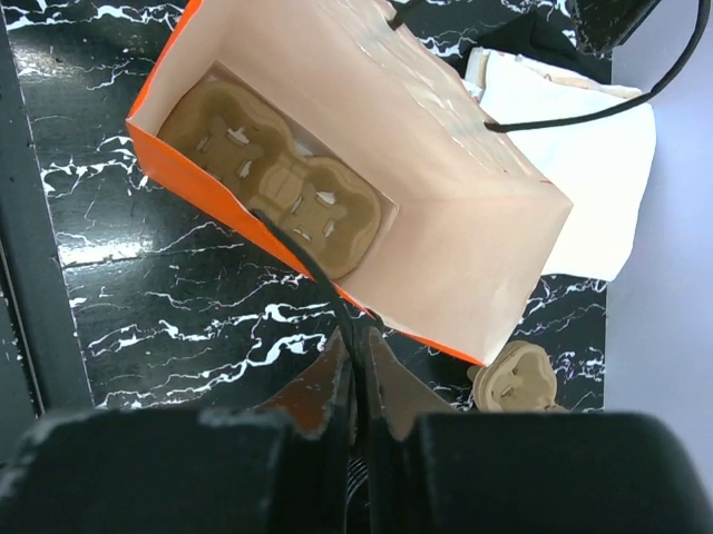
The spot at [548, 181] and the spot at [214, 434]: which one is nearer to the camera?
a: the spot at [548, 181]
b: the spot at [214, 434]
b
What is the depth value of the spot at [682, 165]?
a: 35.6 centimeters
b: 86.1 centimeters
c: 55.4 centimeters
c
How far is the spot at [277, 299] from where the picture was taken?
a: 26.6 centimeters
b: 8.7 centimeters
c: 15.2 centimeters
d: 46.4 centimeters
d
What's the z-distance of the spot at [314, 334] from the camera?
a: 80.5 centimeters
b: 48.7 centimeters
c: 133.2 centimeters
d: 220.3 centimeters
b
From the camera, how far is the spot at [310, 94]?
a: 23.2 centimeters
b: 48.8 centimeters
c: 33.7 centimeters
c
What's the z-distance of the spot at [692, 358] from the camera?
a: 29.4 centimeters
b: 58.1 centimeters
b
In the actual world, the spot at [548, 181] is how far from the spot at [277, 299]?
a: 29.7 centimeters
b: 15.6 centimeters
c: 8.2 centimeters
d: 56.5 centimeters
a
